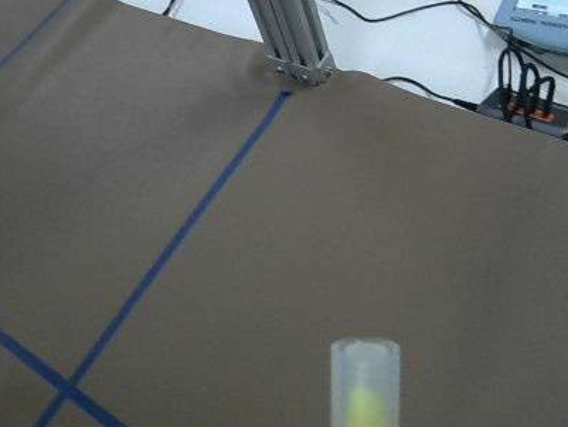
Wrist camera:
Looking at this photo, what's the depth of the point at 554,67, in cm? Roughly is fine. Somewhere near 73 centimetres.
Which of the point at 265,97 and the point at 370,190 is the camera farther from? I'd go with the point at 265,97.
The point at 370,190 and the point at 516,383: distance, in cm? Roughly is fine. approx 21 centimetres
